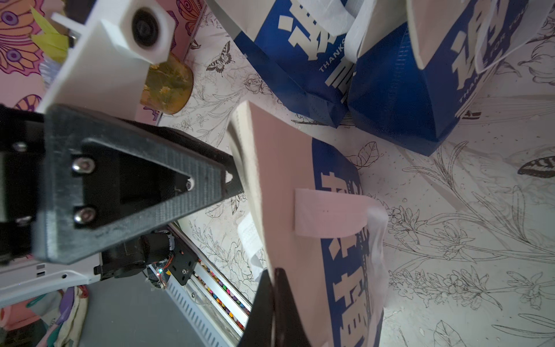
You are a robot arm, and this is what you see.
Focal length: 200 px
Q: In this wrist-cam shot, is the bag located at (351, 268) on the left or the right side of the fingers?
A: I'm going with right.
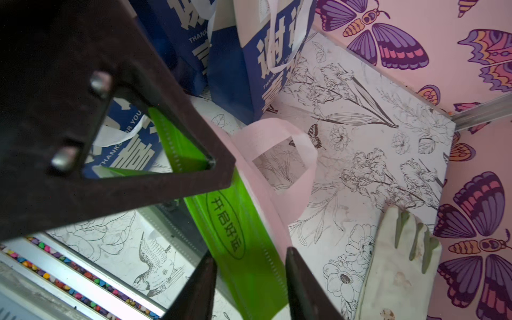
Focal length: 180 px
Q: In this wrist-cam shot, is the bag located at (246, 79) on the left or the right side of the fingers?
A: I'm going with left.
